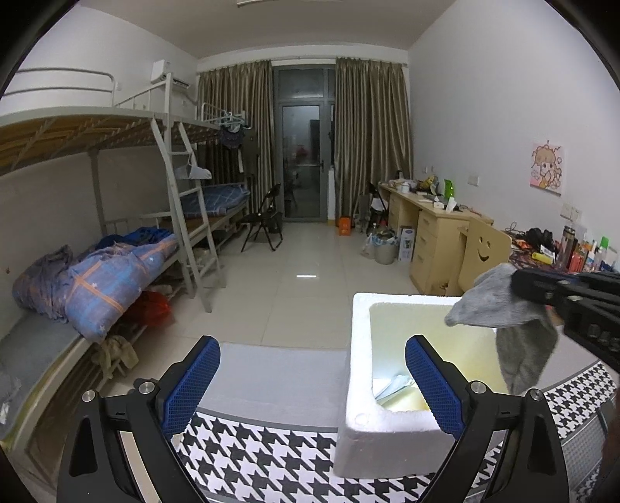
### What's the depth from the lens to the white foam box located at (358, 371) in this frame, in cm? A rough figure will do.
About 17 cm

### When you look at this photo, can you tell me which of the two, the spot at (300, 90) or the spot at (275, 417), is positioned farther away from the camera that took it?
The spot at (300, 90)

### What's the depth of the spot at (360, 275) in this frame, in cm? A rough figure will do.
About 224 cm

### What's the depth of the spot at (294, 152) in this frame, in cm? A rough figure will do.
About 340 cm

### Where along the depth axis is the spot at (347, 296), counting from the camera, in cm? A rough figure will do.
About 192 cm

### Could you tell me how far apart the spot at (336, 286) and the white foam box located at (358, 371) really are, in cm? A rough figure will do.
About 191 cm

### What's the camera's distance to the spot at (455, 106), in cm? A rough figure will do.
About 170 cm

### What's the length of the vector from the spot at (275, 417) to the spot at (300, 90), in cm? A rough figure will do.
About 399 cm

